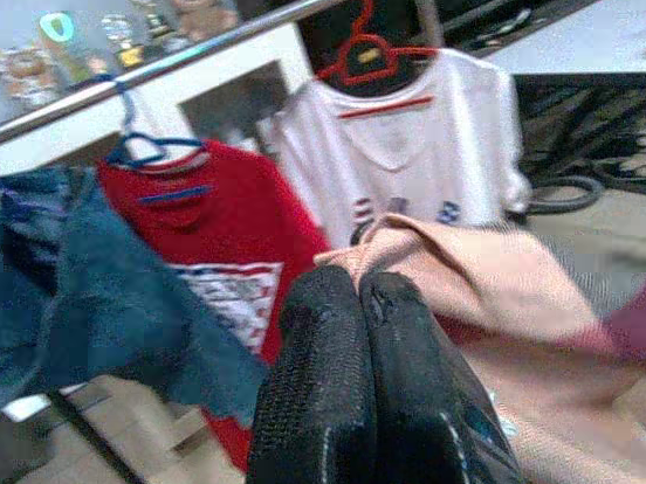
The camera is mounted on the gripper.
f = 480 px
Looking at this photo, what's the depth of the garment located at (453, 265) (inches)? 4.4 in
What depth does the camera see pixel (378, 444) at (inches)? 2.4 in
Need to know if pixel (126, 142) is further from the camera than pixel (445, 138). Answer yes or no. no
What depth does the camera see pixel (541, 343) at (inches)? 4.1 in
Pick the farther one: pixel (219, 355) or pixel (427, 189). pixel (427, 189)
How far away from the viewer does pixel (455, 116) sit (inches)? 26.7 in
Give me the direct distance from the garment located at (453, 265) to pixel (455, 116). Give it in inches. 24.2 in
